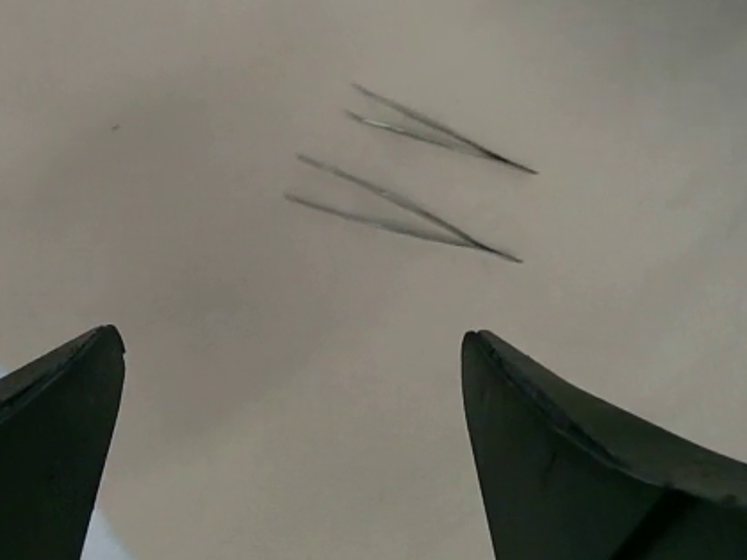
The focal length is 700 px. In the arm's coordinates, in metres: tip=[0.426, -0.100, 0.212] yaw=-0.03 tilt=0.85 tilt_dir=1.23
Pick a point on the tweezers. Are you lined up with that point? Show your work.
Tweezers: pixel (450, 236)
Where the gripper would land if lowered vertically: (179, 263)
Error right in the picture ≈ 0.143 m
Error up in the picture ≈ 0.011 m
Picture right, in the arm's axes = (cos(yaw), sin(yaw)) = (cos(-0.03), sin(-0.03)) = (1.000, -0.030)
Picture up, in the arm's axes = (-sin(yaw), cos(yaw)) = (0.030, 1.000)
Move = error right × picture right + error up × picture up = 0.143 × (1.000, -0.030) + 0.011 × (0.030, 1.000) = (0.143, 0.007) m
Target = tip + move = (0.426, -0.100) + (0.143, 0.007) = (0.569, -0.093) m
Length of the move = √(0.143² + 0.007²) = 0.143 m
Lined up (within 0.02 m)? 0.143 ≥ 0.02, so no
